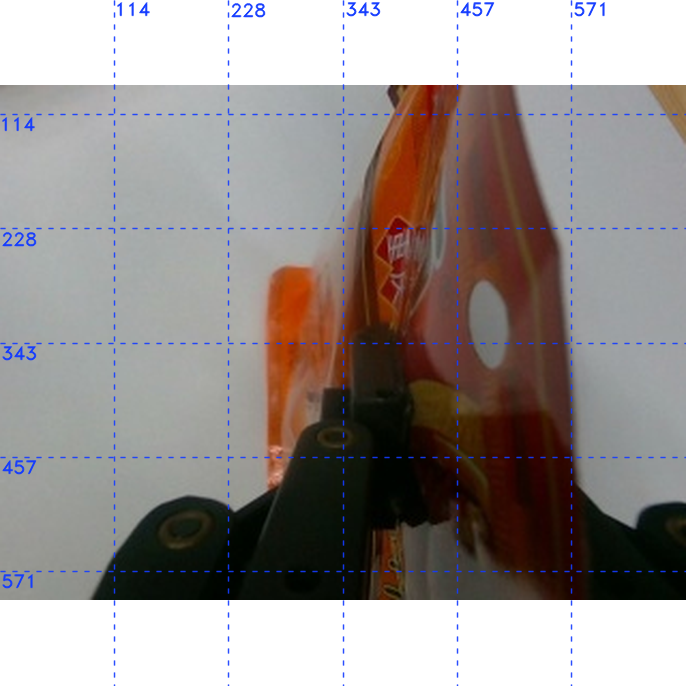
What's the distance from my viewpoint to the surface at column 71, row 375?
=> About 251 millimetres.
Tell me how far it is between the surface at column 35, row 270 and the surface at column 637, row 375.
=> About 353 millimetres.
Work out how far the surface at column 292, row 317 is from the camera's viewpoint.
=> About 260 millimetres.
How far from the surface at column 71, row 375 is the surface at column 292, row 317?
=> About 123 millimetres.
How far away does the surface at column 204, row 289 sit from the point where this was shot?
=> About 261 millimetres.
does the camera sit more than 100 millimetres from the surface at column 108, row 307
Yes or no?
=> Yes.
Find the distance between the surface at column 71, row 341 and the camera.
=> About 252 millimetres.
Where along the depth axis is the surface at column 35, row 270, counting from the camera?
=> About 254 millimetres.
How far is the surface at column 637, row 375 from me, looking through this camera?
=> About 280 millimetres.
